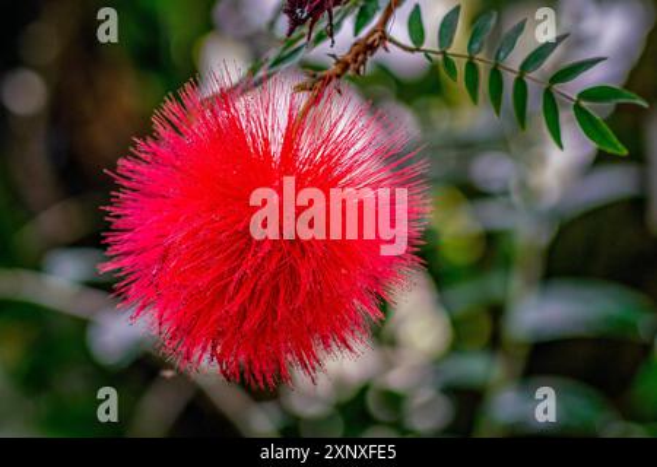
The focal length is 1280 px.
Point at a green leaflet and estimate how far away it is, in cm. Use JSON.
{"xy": [611, 95], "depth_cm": 28.3}
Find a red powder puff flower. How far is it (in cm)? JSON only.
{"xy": [246, 267], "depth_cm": 26.9}
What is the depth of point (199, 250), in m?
0.270
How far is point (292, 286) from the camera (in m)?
0.273
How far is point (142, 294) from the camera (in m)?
0.273
